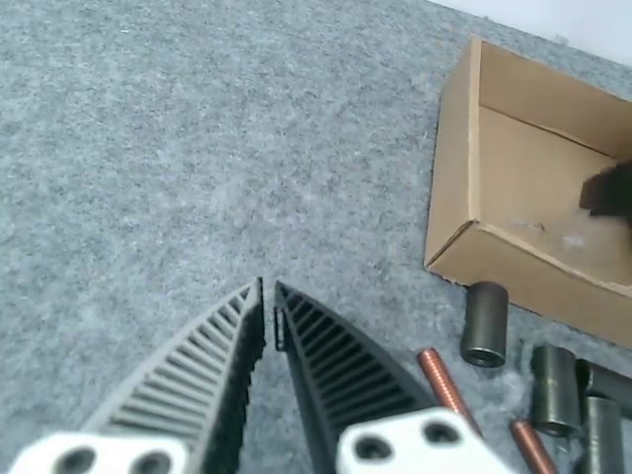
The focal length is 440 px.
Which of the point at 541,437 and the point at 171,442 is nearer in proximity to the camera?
the point at 171,442

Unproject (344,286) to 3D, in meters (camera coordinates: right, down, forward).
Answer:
(0.015, 0.026, 0.222)

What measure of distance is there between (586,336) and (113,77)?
306mm

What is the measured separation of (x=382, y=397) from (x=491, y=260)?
14.7 centimetres

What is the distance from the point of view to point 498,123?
1.147 ft

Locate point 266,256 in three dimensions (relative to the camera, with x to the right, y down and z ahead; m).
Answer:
(-0.025, 0.011, 0.223)

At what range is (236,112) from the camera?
273 mm

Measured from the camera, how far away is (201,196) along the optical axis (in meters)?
0.234

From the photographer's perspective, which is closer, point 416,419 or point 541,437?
point 416,419

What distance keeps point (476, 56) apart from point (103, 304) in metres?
0.276

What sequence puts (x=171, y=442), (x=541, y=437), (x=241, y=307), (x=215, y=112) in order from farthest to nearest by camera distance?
(x=215, y=112) > (x=541, y=437) > (x=241, y=307) > (x=171, y=442)

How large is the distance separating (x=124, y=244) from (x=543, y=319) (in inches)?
8.46

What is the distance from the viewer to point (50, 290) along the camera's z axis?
18.9 centimetres

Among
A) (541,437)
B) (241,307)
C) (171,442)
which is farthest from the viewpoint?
(541,437)

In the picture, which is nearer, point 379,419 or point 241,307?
point 379,419

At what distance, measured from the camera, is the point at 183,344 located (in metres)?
0.105

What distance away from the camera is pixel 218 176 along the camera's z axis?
24.2cm

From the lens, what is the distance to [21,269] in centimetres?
19.2

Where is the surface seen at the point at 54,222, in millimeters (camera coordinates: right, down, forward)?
(-121, -6, 208)

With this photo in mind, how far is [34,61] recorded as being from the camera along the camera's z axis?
0.862ft

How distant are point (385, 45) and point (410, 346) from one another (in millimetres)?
256

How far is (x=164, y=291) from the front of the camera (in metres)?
0.198
